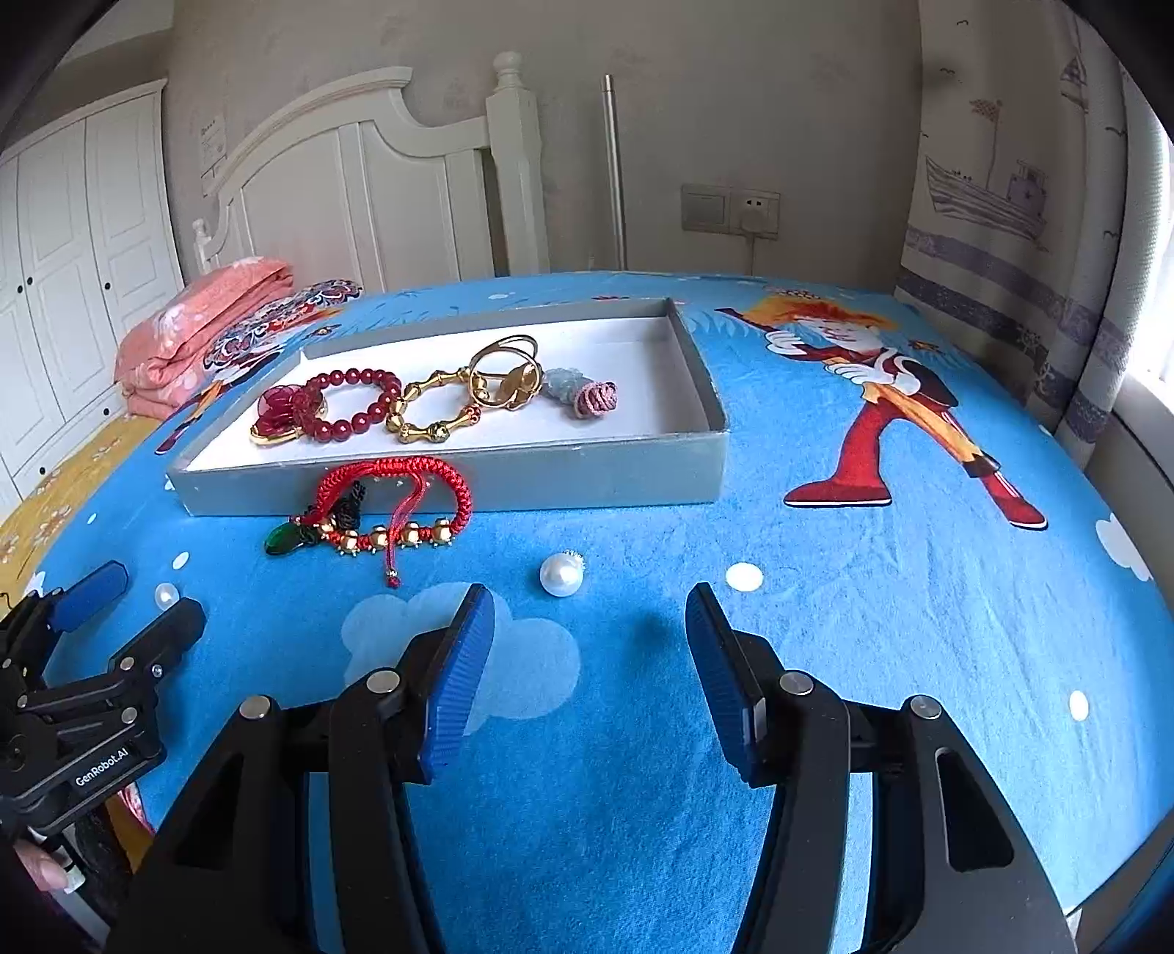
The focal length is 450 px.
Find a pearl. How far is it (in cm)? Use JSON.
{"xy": [560, 574], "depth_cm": 13.9}
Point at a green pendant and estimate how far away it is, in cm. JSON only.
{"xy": [291, 534], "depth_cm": 16.8}
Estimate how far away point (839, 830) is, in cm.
4.0
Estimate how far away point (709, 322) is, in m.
0.341
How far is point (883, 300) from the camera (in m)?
0.423
